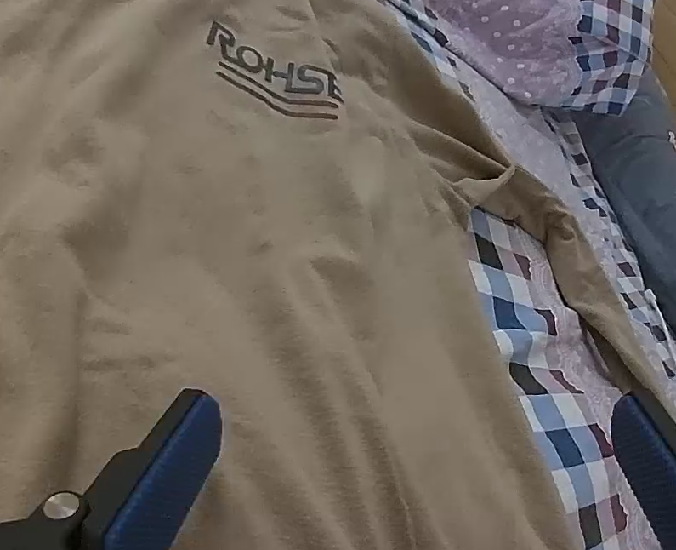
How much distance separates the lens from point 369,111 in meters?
0.304

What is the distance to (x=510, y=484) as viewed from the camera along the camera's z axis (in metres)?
0.208

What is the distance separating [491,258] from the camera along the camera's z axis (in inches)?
13.44

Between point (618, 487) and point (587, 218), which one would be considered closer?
point (618, 487)

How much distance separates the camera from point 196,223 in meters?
0.179

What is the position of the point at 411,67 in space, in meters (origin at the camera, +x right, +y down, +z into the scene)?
(0.048, -0.142, 0.339)

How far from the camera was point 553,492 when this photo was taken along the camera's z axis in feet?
0.698

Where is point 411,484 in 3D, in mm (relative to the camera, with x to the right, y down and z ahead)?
(23, 71, 167)

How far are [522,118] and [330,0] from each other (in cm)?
35.9

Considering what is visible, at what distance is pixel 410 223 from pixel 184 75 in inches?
5.59

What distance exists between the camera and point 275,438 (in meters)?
0.147

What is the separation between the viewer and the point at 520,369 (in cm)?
29.1

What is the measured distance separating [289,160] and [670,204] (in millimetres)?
647

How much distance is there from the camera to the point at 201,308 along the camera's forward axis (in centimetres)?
16.1

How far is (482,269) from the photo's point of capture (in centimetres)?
32.5

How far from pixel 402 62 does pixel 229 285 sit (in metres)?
0.234

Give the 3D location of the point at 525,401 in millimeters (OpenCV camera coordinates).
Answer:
(102, 71, 272)

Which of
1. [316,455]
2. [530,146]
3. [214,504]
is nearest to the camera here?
[214,504]

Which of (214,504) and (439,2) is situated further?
(439,2)

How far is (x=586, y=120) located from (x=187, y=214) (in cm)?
78.6

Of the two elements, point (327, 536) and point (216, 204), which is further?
point (216, 204)

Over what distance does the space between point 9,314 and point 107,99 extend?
9.5cm

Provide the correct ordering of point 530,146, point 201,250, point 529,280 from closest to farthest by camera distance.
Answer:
1. point 201,250
2. point 529,280
3. point 530,146
